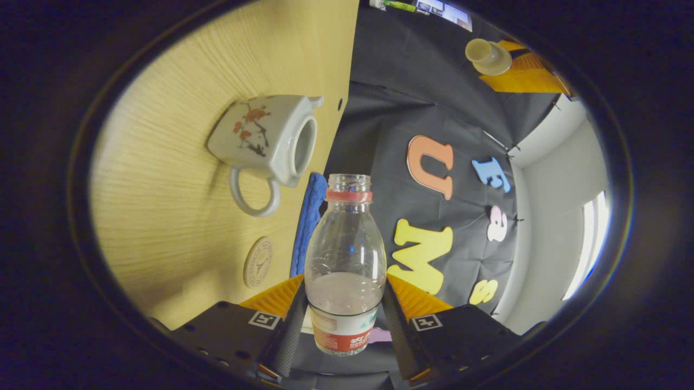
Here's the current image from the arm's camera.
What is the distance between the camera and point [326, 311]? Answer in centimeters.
Roughly 10 cm.
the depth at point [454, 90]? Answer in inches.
The camera is 24 in from point [454, 90].
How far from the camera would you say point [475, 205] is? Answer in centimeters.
The camera is 81 cm from point [475, 205].
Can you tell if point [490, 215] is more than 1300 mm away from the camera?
no
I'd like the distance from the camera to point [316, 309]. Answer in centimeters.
10 cm, roughly.
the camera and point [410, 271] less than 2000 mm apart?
yes
